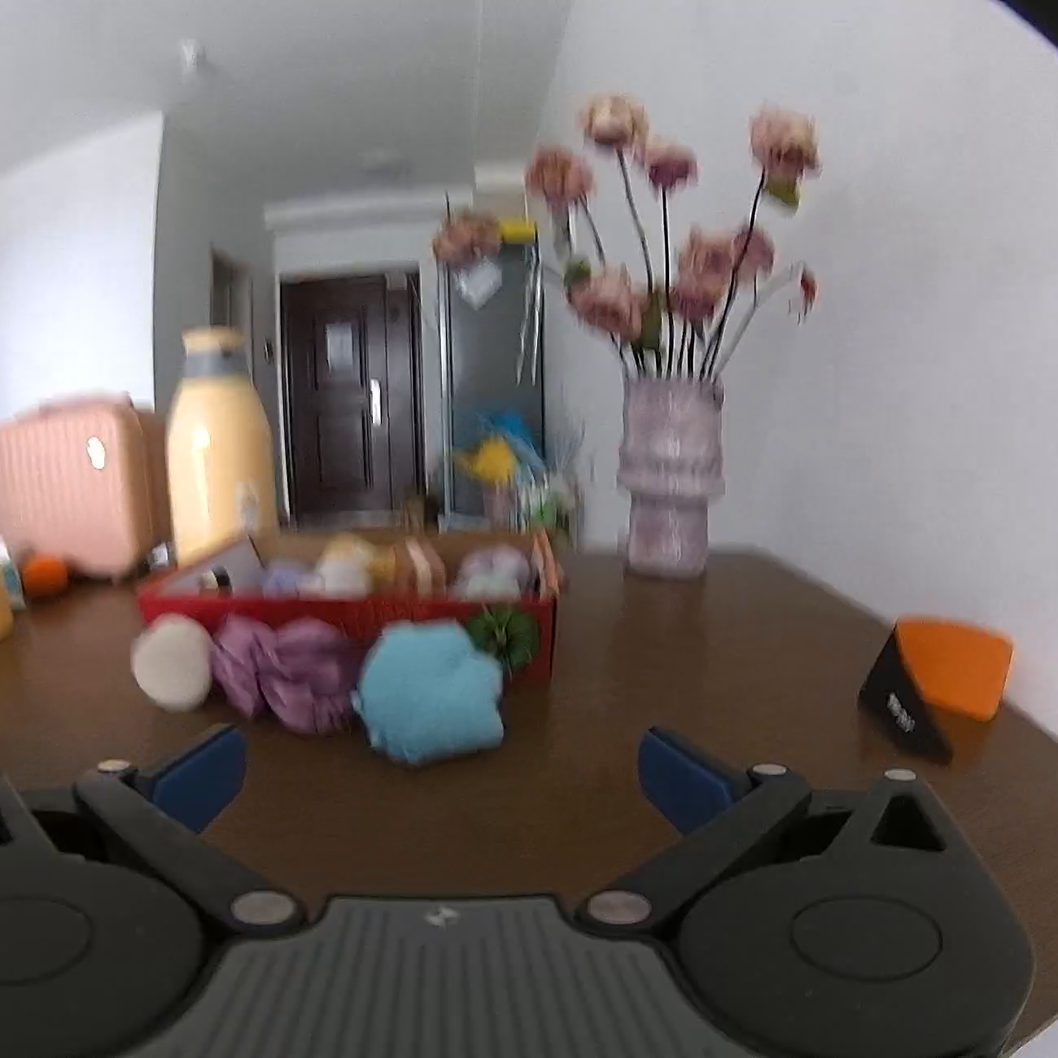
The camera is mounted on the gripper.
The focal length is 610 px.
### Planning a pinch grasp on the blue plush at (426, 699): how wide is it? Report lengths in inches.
3.3 inches

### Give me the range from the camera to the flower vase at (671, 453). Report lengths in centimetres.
65.5 centimetres

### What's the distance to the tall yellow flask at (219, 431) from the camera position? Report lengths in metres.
0.675 metres

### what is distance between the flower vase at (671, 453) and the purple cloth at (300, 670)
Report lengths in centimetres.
49.6 centimetres

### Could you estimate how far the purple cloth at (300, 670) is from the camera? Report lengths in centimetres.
37.5 centimetres

